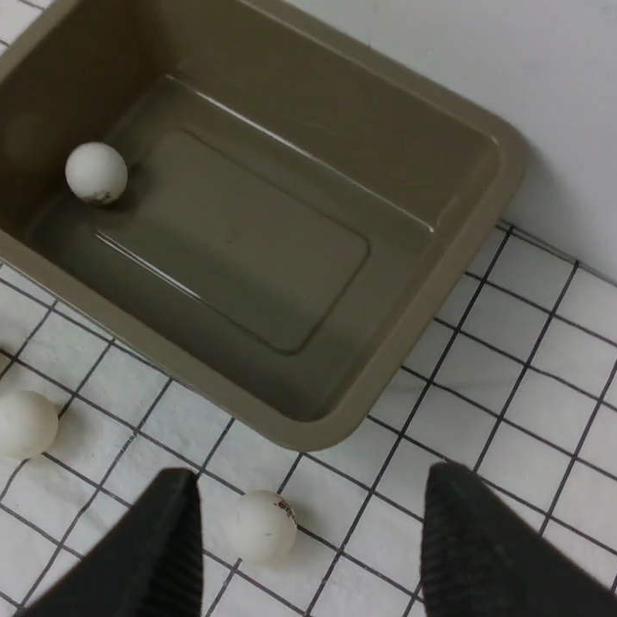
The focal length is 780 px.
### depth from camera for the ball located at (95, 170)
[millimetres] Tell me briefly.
516 millimetres from the camera.

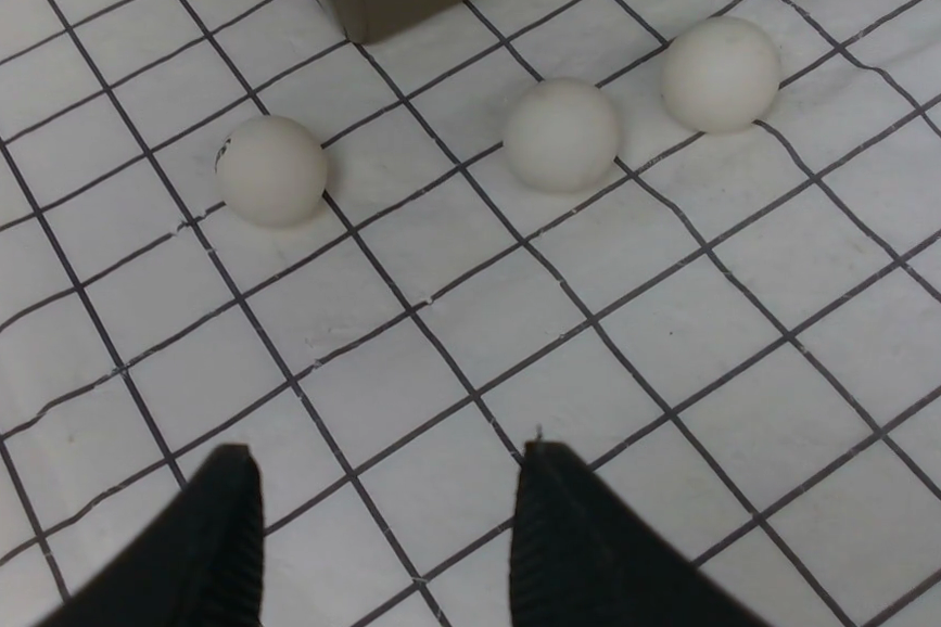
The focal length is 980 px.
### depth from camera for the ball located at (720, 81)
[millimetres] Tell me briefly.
339 millimetres from the camera.

